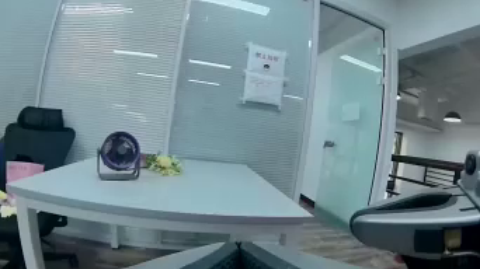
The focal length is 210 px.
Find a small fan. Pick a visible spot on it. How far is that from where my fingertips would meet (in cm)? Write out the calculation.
Where the fingertips would meet: pixel (251, 239), depth ≈ 11.0 cm
Small fan: pixel (120, 154), depth ≈ 78.6 cm
Forward = object depth − fingertip depth = 78.6 − 11.0 = 67.6 cm
Right of the fingertips ≈ -47.7 cm
Down from the fingertips ≈ -0.3 cm
Distance = √(forward² + right² + down²) = √(67.6² + (-47.7)² + (-0.3)²) = 82.7 cm
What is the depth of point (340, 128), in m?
2.471
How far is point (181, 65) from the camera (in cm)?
155.5
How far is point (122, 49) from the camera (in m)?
1.444
